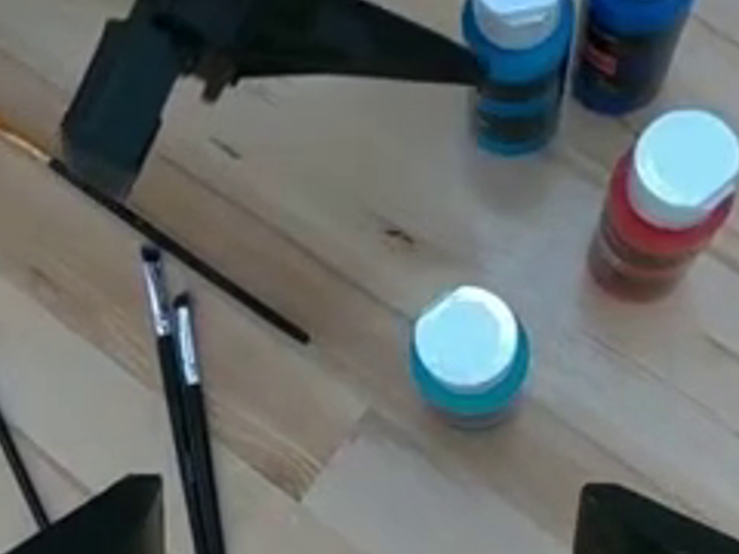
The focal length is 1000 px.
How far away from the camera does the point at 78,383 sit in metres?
0.38

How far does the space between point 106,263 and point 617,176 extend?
0.20 m

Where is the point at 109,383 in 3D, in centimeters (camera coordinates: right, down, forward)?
(-10.2, 4.1, 37.9)

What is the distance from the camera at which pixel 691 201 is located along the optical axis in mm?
268

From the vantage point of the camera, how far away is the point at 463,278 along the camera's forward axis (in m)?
0.37

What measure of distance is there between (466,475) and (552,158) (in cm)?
12.1

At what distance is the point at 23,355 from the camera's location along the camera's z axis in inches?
15.22

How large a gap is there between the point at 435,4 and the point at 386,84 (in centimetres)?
3.7

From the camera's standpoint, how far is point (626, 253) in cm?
31.6

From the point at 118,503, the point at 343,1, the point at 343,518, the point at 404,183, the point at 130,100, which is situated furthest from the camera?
the point at 404,183

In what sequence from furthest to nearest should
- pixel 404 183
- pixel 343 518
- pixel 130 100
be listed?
pixel 404 183 > pixel 343 518 > pixel 130 100

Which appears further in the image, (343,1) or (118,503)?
(343,1)

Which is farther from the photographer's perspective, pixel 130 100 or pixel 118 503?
pixel 130 100

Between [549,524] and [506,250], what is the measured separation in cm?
9.9

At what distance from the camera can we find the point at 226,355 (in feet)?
1.23

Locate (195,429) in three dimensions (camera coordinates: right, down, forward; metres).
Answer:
(-0.065, 0.057, 0.365)

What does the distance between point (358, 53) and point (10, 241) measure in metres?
0.20

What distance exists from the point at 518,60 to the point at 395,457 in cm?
14.3

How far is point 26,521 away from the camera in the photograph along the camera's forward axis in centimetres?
36.9

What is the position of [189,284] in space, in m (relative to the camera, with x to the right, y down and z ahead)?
(-0.071, 0.003, 0.385)

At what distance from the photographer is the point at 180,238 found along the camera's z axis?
39.0 centimetres

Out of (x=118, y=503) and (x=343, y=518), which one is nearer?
(x=118, y=503)

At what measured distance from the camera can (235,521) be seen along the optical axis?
0.36 metres
